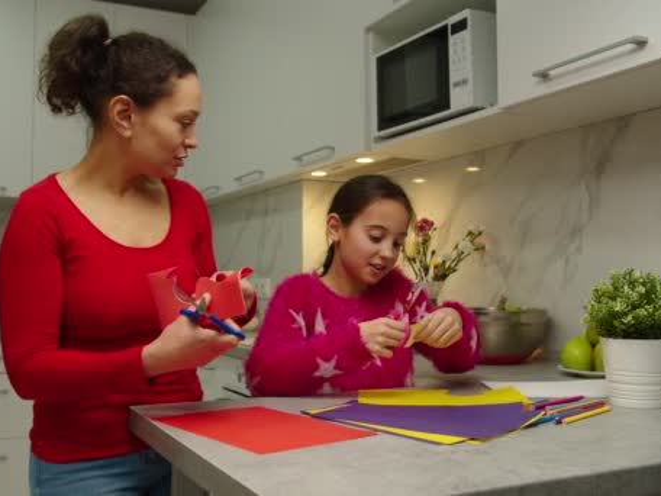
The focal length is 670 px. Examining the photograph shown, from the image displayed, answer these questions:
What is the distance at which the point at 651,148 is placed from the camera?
1545 millimetres

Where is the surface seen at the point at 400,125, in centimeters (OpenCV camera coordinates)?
(18, -32, 177)

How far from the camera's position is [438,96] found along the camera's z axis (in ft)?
5.40

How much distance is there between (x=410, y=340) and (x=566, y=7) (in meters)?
0.71

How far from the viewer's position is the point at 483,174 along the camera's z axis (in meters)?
1.97

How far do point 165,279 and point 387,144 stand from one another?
1.09m

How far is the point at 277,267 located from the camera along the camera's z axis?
2.72 m

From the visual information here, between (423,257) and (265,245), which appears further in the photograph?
(265,245)

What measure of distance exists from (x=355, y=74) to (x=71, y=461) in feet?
4.52

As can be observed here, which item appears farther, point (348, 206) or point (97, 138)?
point (348, 206)

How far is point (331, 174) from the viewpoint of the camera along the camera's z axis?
94.2 inches

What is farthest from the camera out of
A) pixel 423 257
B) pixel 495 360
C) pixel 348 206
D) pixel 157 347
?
pixel 423 257

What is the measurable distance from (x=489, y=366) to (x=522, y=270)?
34 centimetres

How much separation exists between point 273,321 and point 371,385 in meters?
0.21

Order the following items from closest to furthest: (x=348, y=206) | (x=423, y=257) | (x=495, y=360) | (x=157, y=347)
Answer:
(x=157, y=347) → (x=348, y=206) → (x=495, y=360) → (x=423, y=257)

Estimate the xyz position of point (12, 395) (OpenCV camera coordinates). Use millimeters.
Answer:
(-1290, 597, 2635)

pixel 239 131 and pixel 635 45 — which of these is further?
pixel 239 131

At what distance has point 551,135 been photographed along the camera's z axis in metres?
1.78

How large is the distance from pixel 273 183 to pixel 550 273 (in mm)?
1188

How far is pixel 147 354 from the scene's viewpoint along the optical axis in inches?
33.0

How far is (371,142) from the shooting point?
6.26 feet

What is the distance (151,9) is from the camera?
3259 millimetres

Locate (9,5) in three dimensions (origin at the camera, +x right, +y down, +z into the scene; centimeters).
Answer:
(-143, -109, 290)
